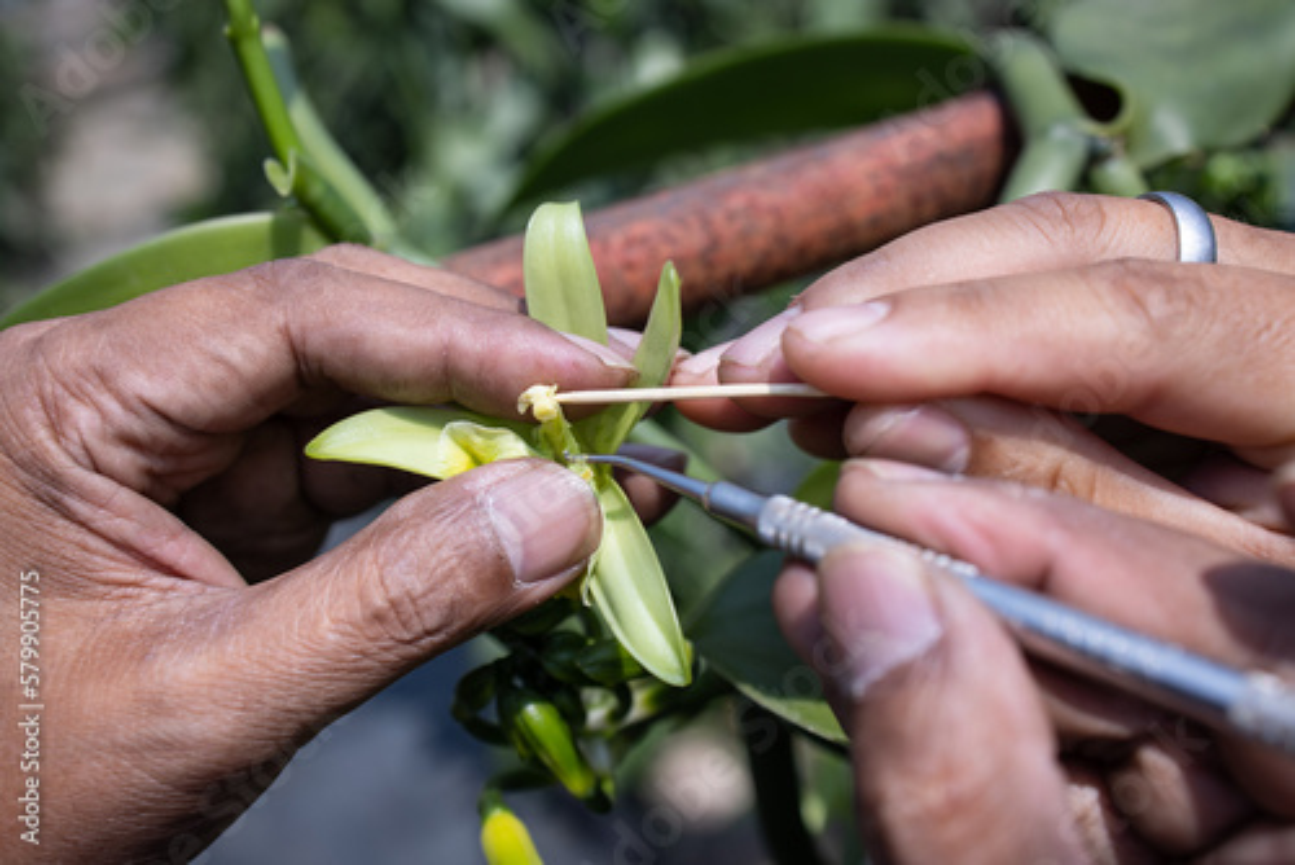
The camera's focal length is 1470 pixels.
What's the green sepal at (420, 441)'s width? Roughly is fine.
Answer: 1 cm.
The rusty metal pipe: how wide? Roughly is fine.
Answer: 2 cm.
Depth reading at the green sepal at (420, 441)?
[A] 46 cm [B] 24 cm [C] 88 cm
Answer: [B] 24 cm
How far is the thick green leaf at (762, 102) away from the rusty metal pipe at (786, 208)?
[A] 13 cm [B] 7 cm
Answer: [B] 7 cm
